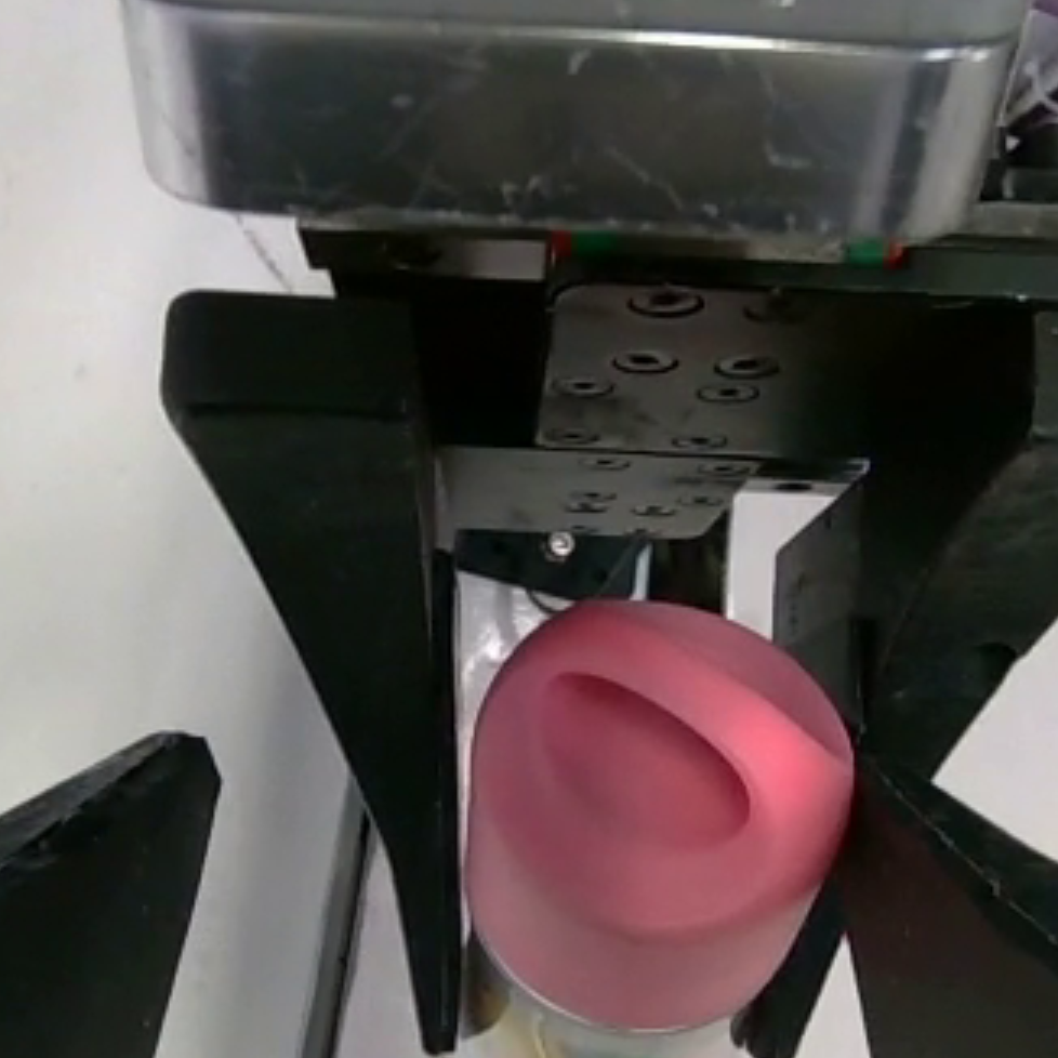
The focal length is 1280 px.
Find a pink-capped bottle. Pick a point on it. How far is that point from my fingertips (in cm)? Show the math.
Where the fingertips would meet: at (512, 774), depth ≈ 14.9 cm
Pink-capped bottle: at (663, 764), depth ≈ 13.3 cm
Forward = object depth - fingertip depth = 13.3 - 14.9 = -1.6 cm
Right of the fingertips ≈ 1.6 cm
Down from the fingertips ≈ -0.3 cm
Straight-line distance = √(forward² + right² + down²) = √((-1.6)² + 1.6² + (-0.3)²) = 2.3 cm
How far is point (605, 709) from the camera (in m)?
0.14
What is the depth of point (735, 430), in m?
0.15
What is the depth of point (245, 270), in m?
0.48
